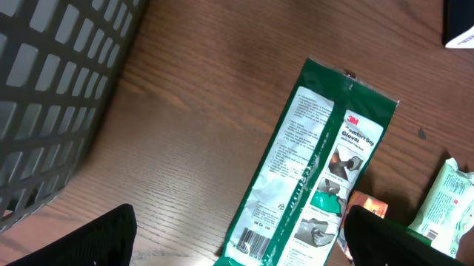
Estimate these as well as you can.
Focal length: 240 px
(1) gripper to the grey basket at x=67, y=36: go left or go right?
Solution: left
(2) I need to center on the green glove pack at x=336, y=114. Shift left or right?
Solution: right
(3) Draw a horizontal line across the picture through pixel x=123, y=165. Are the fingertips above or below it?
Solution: below
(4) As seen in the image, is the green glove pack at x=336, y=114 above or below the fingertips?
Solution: above
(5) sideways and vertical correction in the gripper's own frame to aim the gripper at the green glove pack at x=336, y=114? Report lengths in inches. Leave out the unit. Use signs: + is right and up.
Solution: (+5.0, -1.7)
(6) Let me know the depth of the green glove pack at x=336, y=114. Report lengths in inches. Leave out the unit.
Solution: 12.3
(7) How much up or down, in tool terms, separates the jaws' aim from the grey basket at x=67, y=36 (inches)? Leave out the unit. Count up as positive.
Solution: +2.4
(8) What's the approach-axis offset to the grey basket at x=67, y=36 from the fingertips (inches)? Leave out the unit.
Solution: 4.3
